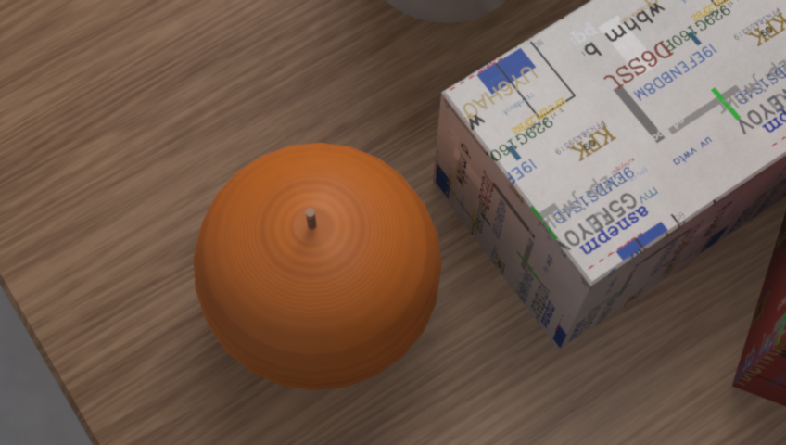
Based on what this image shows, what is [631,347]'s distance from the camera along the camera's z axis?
40.3 cm

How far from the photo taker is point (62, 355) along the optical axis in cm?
40.1

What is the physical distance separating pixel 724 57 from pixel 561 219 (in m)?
0.071

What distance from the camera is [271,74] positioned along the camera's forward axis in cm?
43.8

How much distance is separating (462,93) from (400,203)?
3.6 cm

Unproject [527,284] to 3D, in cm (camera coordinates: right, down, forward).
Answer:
(4.2, 1.9, 39.1)

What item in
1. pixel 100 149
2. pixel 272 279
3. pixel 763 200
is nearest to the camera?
pixel 272 279

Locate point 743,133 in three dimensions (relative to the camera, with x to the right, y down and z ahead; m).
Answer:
(0.100, -0.025, 0.356)

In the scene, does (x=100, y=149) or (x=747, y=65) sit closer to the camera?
(x=747, y=65)

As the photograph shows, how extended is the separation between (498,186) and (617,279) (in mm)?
43

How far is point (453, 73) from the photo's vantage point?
17.27 inches

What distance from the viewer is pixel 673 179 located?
0.351 metres

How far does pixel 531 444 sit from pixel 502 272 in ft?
0.185

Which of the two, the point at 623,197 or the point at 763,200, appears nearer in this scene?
the point at 623,197

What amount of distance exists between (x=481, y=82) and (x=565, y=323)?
78 mm

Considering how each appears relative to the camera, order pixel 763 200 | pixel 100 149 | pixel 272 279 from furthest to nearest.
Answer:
1. pixel 100 149
2. pixel 763 200
3. pixel 272 279

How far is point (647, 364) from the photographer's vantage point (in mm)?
401

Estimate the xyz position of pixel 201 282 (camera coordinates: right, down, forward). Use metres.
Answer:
(-0.055, 0.017, 0.360)

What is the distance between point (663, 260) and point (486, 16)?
4.72 inches

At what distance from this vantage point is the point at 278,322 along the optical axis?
0.344m

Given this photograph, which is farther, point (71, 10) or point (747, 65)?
point (71, 10)

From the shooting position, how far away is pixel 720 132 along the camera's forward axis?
1.168 feet

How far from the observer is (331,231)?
1.130 feet
